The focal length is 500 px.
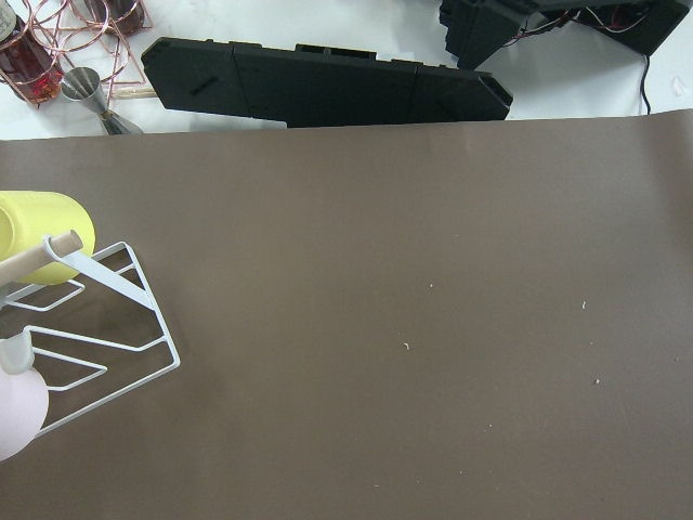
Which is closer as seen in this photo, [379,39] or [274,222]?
[274,222]

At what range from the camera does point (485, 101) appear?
1.725ft

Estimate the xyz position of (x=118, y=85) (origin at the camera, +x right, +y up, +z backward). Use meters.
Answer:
(-0.296, 0.231, -0.652)

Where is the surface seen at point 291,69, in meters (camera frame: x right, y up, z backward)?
(-0.056, 0.196, -0.512)

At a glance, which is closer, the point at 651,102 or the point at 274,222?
the point at 274,222

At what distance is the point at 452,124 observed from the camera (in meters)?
0.54

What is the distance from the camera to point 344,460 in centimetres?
44.0

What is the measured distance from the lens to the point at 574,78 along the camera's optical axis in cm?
67.6

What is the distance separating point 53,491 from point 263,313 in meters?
0.23

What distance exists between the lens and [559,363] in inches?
18.43

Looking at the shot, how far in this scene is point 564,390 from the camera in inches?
18.15

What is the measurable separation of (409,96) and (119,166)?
0.31 metres

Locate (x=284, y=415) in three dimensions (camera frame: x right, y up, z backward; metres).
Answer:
(-0.056, -0.136, -0.450)

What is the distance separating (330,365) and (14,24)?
1.670 feet

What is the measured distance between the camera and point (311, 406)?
45.2 centimetres

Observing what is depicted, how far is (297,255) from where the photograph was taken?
0.49 m

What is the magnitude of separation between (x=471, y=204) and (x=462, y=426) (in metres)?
0.22

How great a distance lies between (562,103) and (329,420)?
0.51 meters

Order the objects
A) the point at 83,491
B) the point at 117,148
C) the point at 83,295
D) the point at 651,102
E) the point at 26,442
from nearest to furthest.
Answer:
the point at 26,442, the point at 83,491, the point at 83,295, the point at 117,148, the point at 651,102

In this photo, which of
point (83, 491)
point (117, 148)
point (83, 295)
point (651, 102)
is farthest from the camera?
point (651, 102)

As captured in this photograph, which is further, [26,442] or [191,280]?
[191,280]

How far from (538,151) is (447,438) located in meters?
0.31

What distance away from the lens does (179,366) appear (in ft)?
1.51
